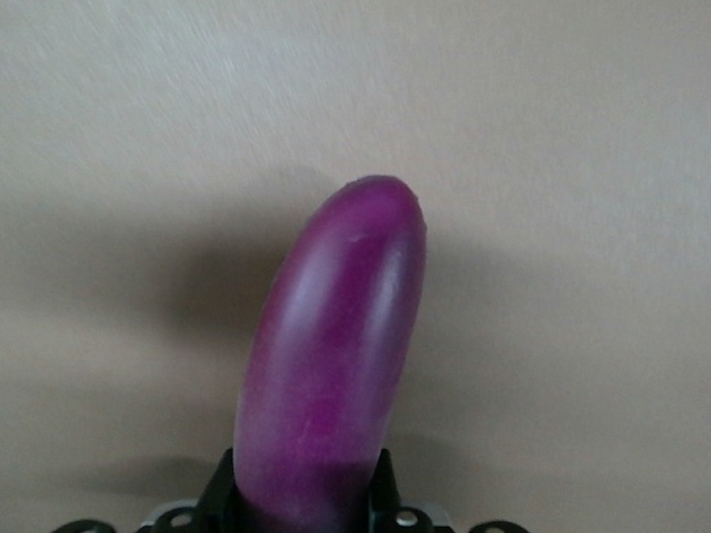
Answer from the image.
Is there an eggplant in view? Yes
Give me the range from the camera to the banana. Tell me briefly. No banana in view, so I can't say.
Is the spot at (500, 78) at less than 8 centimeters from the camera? No
